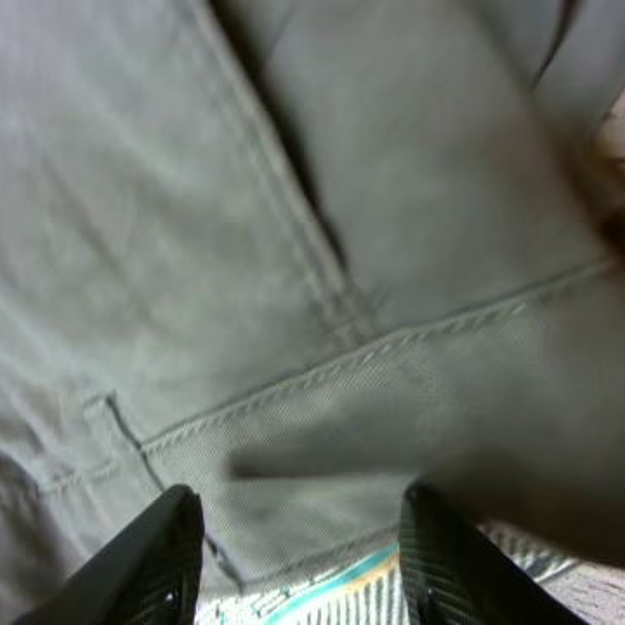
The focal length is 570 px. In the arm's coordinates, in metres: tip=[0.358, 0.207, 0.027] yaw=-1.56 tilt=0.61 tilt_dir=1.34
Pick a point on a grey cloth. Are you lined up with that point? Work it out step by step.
Grey cloth: at (183, 226)
Spot straight below the gripper: (373, 447)
Error right in the image ~ -0.054 m
Error up in the image ~ 0.041 m
Image right, in the arm's axes = (cos(yaw), sin(yaw)) = (cos(-1.56), sin(-1.56)) = (0.011, -1.000)
Image up, in the arm's axes = (-sin(yaw), cos(yaw)) = (1.000, 0.011)
Move = error right * image right + error up * image up = -0.054 * (0.011, -1.000) + 0.041 * (1.000, 0.011) = (0.040, 0.054) m
Target = tip + move = (0.358, 0.207) + (0.040, 0.054) = (0.398, 0.261) m
Distance to move = sqrt(0.040**2 + 0.054**2) = 0.067 m
Lined up (within 0.02 m)? 0.067 >= 0.02, so no
